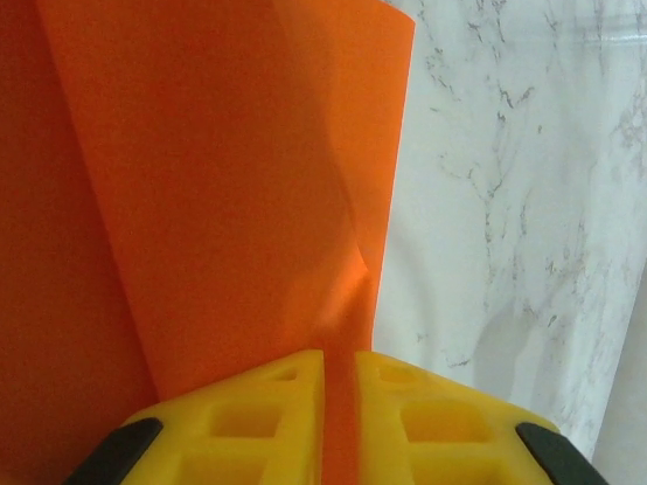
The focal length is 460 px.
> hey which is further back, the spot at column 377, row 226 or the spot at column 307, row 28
The spot at column 377, row 226
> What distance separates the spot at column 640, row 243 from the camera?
49.5 cm
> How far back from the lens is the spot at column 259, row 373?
7.9 cm
